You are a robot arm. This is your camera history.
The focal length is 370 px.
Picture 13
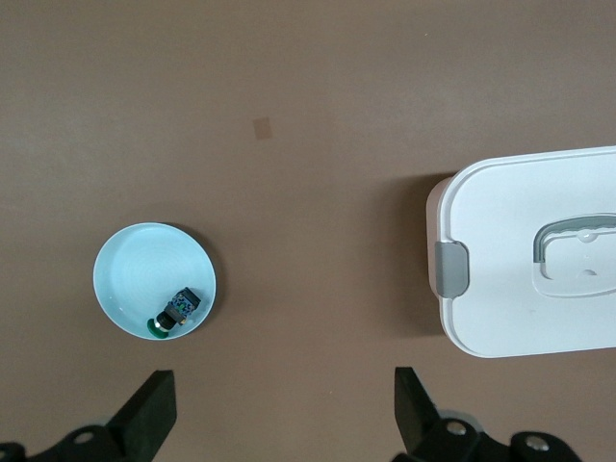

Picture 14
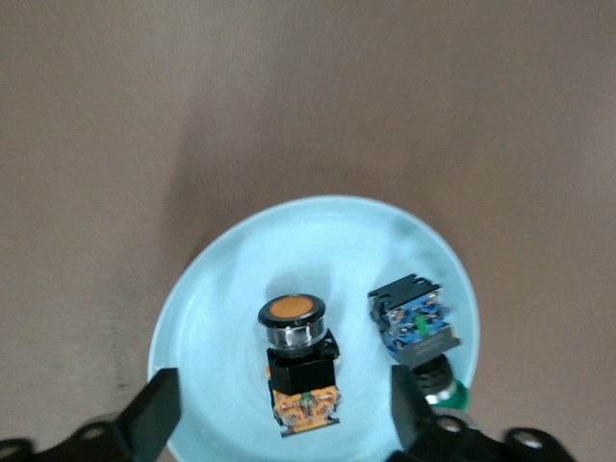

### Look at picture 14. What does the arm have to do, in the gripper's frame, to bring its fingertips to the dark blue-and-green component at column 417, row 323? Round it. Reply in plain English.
Go 3 inches to the right, 0 inches up and 1 inch forward.

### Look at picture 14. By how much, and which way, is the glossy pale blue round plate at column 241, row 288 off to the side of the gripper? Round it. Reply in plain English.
Maybe 1 inch to the left.

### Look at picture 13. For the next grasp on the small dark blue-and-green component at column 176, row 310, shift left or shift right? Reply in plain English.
It's left for the small dark blue-and-green component at column 176, row 310.

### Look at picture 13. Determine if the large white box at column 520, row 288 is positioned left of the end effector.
no

